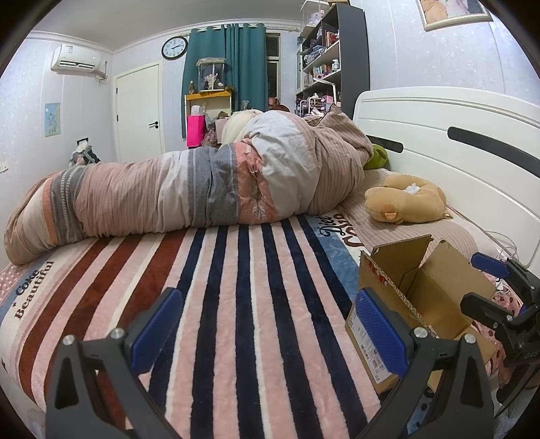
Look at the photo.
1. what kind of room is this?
A bedroom
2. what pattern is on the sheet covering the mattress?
Stripes
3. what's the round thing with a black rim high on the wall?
It's a wall clock.
4. From the camera's point of view, is the rolled duvet at (189, 192) or the striped blanket at (236, 287) farther away?
rolled duvet
5. How much distance separates the camera from the surface at (194, 338)? (Unit: meters)
0.305
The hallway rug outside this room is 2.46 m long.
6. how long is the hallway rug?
2.46 m
7. Who is nearer to the camera, the box at (422, 297) or the tan plush toy at (405, 203)?
box
8. Which one is closer to the lens, the surface at (135, 379) or the surface at (405, 93), in this image?
surface at (135, 379)
